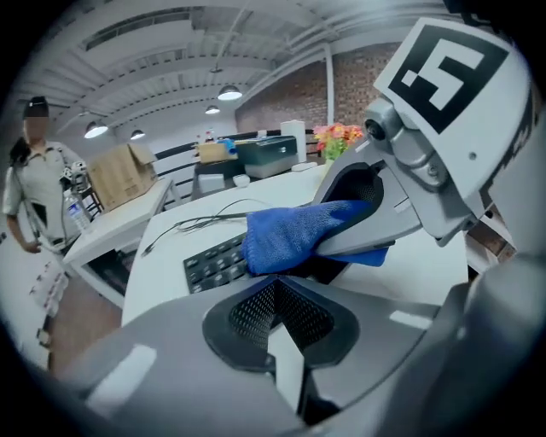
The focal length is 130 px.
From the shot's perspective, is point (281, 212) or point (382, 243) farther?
point (281, 212)

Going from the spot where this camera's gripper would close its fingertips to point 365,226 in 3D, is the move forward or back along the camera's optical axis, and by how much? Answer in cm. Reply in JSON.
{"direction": "back", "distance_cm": 2.7}

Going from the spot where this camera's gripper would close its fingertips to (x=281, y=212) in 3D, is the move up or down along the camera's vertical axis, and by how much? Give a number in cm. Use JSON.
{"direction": "up", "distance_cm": 5.7}

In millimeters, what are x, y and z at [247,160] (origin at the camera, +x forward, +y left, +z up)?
(477, 106, 216)

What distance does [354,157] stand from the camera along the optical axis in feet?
0.34

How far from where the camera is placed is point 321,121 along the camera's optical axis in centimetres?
200.7

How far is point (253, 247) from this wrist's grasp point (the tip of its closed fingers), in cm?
3.6

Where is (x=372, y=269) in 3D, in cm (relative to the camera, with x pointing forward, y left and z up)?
(14.7, -13.6, -7.5)

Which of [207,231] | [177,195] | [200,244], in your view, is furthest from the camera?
[177,195]

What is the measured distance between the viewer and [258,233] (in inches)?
4.62

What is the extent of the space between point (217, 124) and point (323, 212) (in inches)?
234.96

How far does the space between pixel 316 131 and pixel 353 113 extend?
6.722ft

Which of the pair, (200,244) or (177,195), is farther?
(177,195)

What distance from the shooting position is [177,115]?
3.17 meters

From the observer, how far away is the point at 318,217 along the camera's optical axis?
0.11 m

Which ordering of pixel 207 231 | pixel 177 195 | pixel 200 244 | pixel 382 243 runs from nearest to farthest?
pixel 382 243 < pixel 200 244 < pixel 207 231 < pixel 177 195

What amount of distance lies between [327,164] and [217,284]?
1.385 ft

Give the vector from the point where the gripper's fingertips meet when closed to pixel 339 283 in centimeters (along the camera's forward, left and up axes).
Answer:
(2.9, -7.2, -3.1)

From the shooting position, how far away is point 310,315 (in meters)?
0.06

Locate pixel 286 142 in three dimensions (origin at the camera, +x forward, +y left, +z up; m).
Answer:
(0.486, -0.047, 0.304)

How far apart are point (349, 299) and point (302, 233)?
0.06 metres

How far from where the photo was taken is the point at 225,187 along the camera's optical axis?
0.45 metres

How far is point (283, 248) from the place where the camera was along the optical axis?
0.11m

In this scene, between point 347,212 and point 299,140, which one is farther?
point 299,140

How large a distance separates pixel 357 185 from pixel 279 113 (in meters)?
3.69

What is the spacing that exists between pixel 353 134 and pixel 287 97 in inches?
125.18

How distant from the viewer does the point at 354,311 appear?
1.84 inches
